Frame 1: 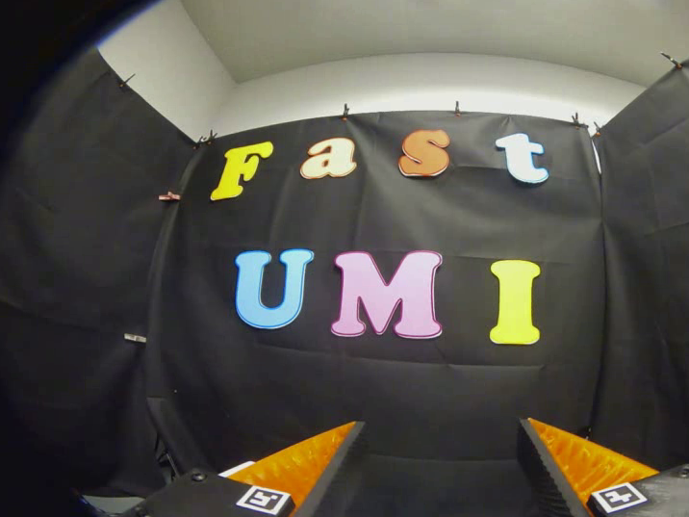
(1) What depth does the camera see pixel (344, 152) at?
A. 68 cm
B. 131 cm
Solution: B
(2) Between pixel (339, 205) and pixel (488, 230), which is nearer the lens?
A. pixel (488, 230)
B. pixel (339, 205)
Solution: A
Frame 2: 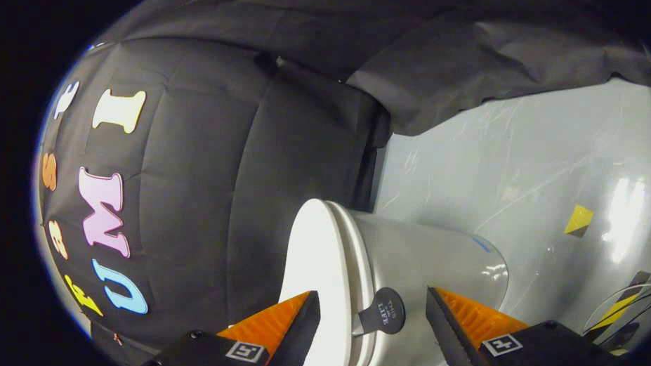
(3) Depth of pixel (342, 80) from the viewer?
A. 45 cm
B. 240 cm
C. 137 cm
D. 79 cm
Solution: D
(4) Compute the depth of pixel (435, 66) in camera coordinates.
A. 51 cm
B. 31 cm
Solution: A
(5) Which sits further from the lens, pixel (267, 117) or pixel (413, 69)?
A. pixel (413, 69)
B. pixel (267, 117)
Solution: B
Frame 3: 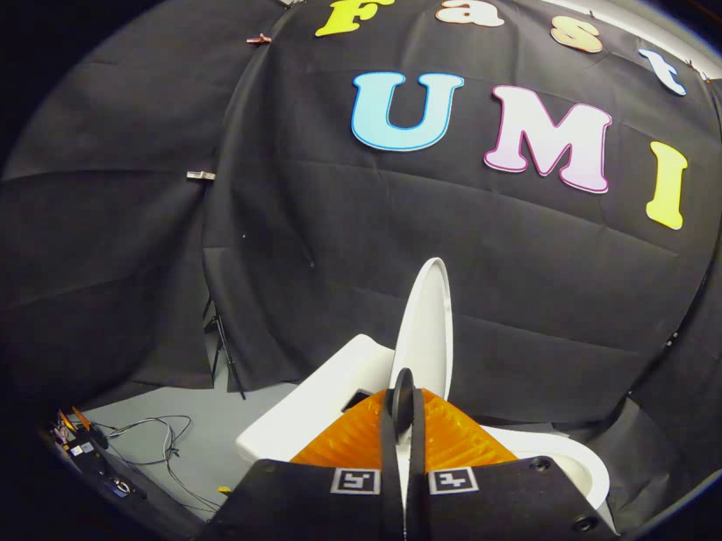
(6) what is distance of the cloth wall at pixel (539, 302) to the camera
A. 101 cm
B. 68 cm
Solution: B
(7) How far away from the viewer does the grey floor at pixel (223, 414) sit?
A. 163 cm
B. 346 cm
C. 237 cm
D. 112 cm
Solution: D
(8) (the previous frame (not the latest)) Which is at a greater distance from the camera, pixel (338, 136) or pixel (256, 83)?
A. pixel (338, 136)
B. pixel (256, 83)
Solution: A
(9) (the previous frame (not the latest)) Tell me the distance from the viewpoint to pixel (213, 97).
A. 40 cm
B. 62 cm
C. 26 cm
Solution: B
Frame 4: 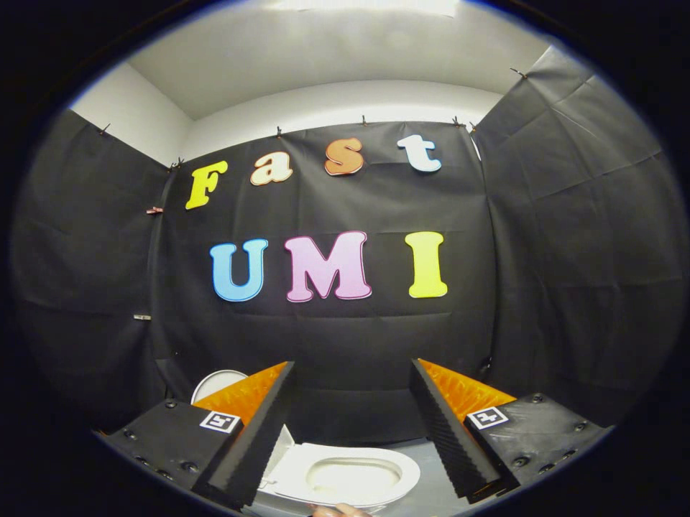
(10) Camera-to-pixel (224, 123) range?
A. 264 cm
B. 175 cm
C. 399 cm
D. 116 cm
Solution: B
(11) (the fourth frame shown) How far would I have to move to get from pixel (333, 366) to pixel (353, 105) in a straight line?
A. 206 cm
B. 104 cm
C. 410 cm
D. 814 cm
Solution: A
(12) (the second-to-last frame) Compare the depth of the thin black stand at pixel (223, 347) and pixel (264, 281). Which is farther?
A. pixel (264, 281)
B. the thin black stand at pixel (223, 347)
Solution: B
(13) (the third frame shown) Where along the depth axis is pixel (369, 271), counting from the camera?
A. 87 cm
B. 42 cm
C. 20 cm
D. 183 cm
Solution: A
